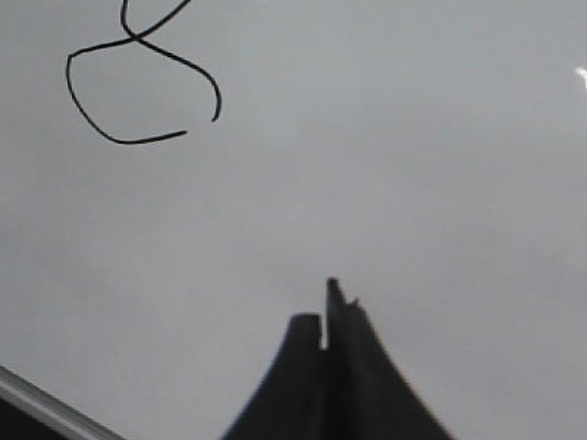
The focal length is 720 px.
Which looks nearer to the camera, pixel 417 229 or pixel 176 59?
pixel 417 229

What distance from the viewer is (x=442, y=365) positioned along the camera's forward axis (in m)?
0.35

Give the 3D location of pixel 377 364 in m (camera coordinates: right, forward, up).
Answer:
(0.011, 0.095, -0.019)

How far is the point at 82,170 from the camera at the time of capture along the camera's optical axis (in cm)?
42.8

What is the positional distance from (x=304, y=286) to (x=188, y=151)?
98 millimetres

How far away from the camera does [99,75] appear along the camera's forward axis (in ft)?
1.37

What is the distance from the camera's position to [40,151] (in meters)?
0.44

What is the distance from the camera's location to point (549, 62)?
0.32 meters

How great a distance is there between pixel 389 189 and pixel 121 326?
0.599 ft

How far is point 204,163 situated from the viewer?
395mm

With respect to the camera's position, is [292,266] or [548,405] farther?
[292,266]

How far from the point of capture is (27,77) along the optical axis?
1.434ft

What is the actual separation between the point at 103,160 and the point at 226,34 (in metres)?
0.10

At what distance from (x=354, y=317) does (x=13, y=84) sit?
389 mm

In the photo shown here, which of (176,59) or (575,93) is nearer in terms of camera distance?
(575,93)

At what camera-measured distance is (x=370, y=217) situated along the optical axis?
36.0 cm

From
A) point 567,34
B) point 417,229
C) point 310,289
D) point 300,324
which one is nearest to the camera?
point 300,324

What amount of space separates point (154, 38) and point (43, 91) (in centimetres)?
8.2

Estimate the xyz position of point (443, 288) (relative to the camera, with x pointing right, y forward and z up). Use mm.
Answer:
(72, 348, -33)

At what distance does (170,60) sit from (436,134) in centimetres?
15.5

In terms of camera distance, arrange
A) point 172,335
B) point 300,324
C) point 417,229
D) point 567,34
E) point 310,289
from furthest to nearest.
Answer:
point 172,335 → point 310,289 → point 417,229 → point 567,34 → point 300,324

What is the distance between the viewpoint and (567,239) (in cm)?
32.3

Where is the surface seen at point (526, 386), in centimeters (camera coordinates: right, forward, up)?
(10.7, 33.7, -7.6)
